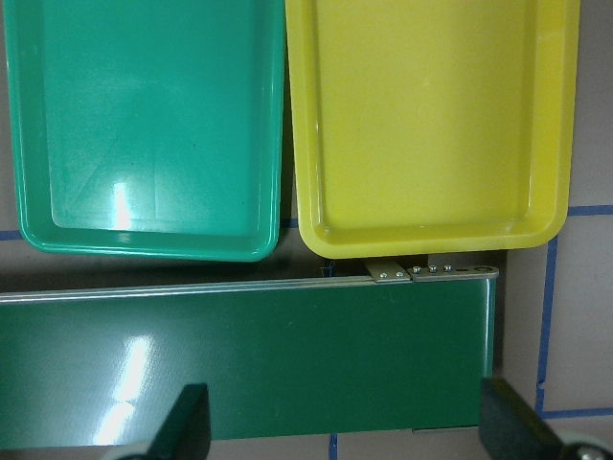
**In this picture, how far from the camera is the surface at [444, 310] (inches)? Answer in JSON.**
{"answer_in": 16.1}

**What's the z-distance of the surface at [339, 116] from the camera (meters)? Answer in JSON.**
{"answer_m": 0.438}

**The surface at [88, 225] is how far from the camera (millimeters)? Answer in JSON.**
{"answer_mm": 454}

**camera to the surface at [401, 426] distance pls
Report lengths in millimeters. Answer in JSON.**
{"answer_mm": 434}

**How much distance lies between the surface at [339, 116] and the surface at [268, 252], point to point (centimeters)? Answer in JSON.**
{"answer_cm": 15.1}

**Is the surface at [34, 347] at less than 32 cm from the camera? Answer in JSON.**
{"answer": false}

